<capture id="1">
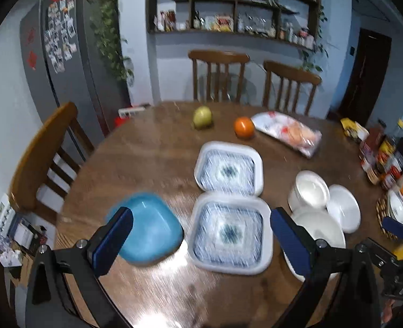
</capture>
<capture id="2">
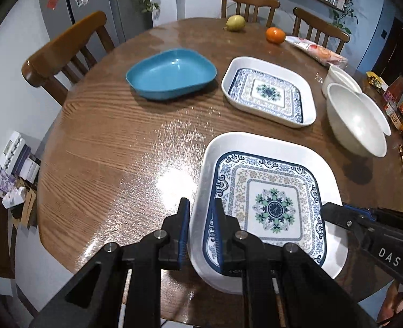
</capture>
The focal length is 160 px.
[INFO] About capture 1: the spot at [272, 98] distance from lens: 1.310 m
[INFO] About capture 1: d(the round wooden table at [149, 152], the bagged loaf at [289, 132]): 0.401 m
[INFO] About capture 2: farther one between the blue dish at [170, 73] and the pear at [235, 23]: the pear
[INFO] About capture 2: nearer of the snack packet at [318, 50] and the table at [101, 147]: the table
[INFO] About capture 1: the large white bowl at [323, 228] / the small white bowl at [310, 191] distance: 0.091 m
